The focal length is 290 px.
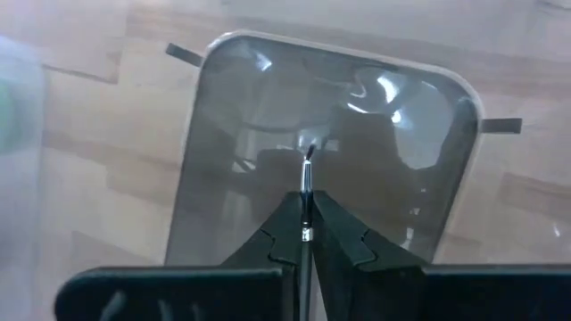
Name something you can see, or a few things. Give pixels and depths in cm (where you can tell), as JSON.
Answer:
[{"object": "dark grey tray", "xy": [428, 169], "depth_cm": 11.8}, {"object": "thin paintbrush", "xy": [304, 193]}]

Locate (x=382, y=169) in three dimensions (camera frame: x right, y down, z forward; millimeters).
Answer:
(41, 4, 123)

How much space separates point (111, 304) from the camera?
3.4 centimetres

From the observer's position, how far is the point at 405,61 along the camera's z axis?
11.6 centimetres

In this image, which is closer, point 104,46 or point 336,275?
point 336,275

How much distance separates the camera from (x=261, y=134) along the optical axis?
0.441ft

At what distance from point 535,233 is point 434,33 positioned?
0.086 metres

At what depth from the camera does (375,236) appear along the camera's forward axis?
7.1 centimetres

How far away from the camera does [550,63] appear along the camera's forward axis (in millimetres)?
104

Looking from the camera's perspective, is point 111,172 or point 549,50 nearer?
point 549,50

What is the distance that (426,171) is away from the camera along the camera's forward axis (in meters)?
0.118

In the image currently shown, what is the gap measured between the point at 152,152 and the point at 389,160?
116 millimetres

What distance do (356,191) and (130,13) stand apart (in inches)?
5.54

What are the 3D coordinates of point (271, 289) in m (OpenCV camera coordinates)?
(-0.001, 0.015, 0.034)

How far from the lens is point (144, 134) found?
150 mm

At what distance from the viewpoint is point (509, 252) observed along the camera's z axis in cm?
11.3

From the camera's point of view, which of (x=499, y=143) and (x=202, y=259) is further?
(x=202, y=259)

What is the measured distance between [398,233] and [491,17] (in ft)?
0.297
